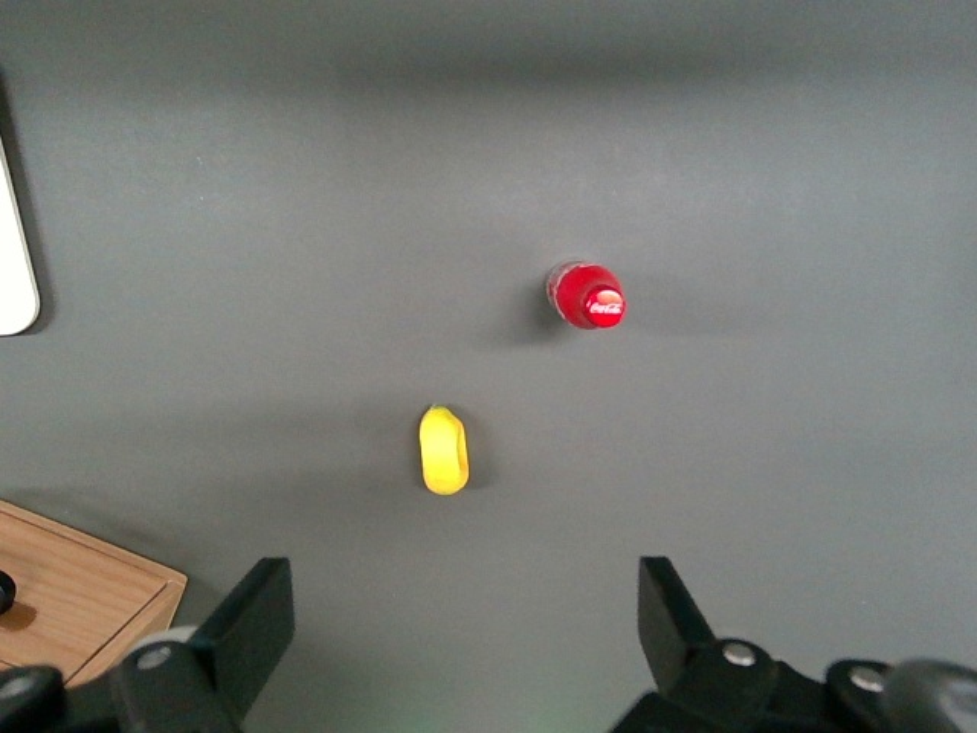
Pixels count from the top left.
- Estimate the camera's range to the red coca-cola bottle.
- ~449 millimetres
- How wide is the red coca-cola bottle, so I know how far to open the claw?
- ~55 millimetres
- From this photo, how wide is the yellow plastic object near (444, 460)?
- ~39 millimetres
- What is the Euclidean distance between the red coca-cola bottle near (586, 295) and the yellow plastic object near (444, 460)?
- ~209 millimetres
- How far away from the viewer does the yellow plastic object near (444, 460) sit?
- ~554 millimetres
